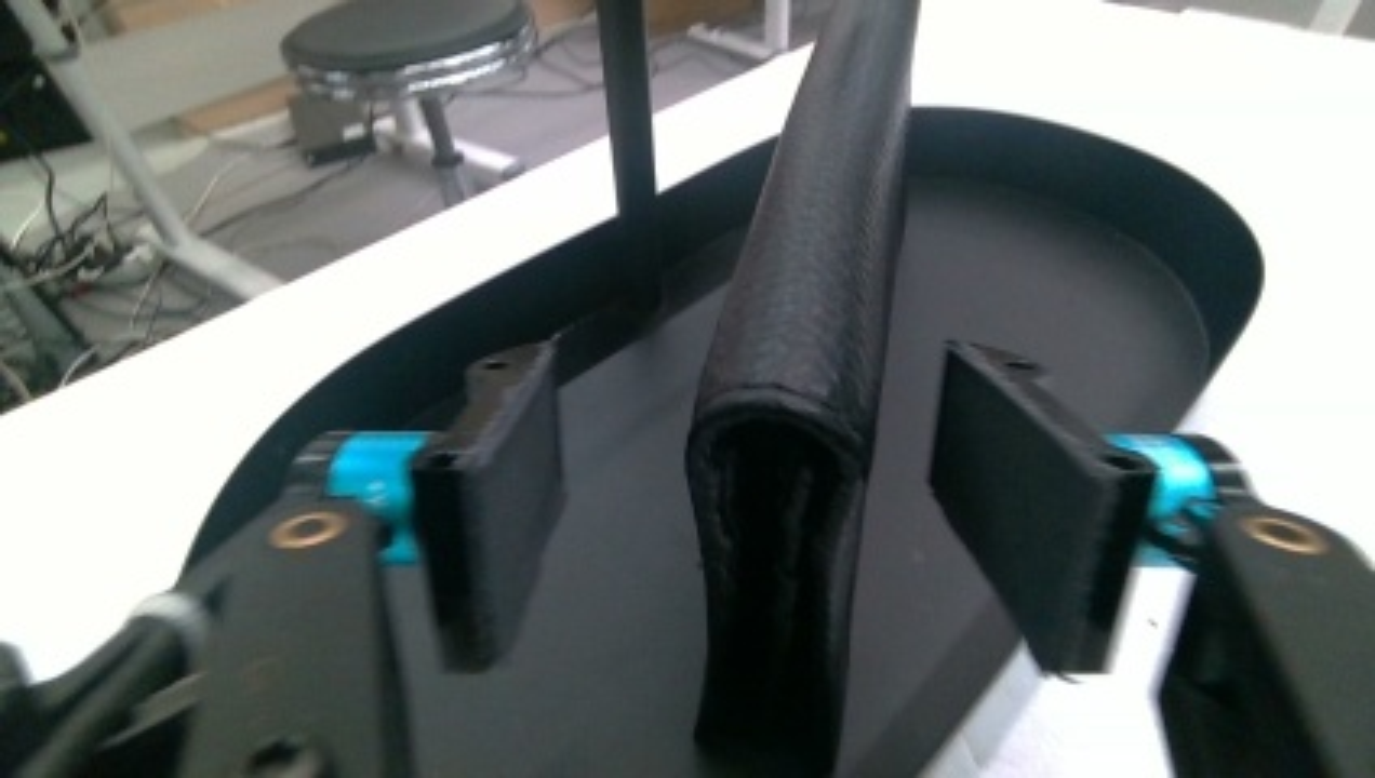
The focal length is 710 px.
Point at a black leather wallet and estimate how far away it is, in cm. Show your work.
Location: (802, 325)
Opposite edges: (706, 369), (880, 390)
Size in the image = √((880 - 706)² + (390 - 369)²) = 175 px
Physical size ≈ 1.7 cm
Distance from the camera = focal length · physical size / size in the image = 710 · 1.7 / 175 = 6.9 cm
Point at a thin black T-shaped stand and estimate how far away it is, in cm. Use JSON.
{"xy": [627, 111], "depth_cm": 18.4}
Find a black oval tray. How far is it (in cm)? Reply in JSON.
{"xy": [1139, 273], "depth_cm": 22.7}
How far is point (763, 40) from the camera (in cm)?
212.9
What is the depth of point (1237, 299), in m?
0.193
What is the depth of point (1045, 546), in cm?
7.3
